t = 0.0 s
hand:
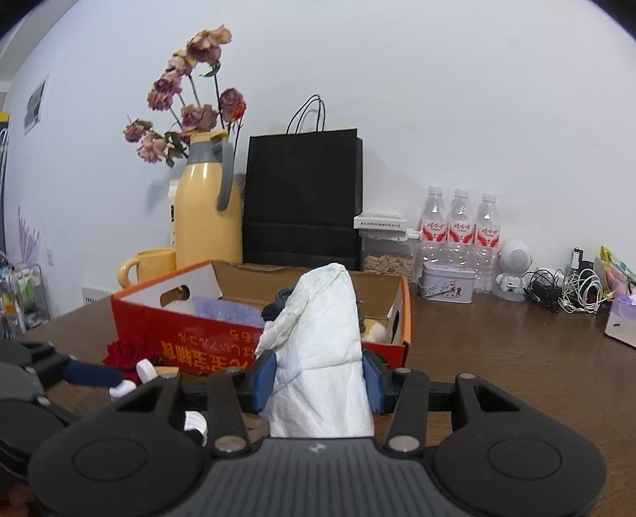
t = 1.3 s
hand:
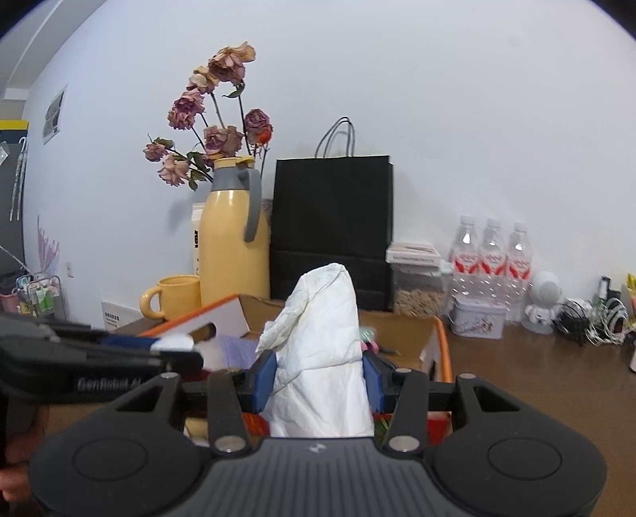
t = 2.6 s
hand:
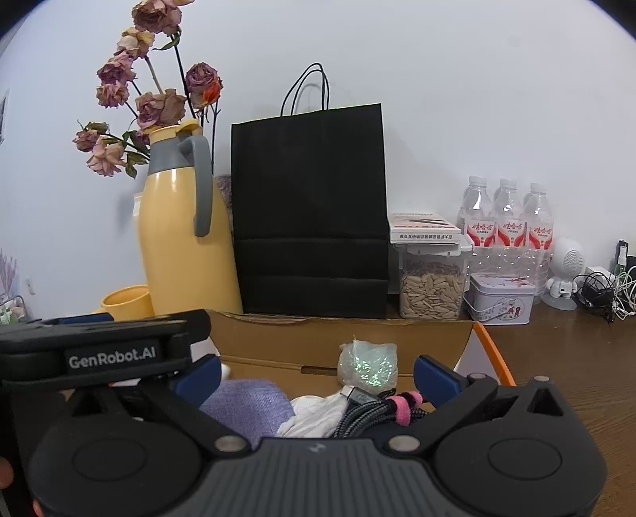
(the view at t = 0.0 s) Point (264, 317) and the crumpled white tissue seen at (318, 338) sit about 0.142 m from each other.
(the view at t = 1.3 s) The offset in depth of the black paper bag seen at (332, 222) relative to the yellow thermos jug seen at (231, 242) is 0.085 m.
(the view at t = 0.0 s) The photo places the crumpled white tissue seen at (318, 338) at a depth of 0.138 m.
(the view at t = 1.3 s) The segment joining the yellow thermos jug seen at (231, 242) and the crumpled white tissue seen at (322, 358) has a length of 0.416 m.
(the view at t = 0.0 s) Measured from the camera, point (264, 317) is 0.271 m away.
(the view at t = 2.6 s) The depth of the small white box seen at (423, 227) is 0.379 m.
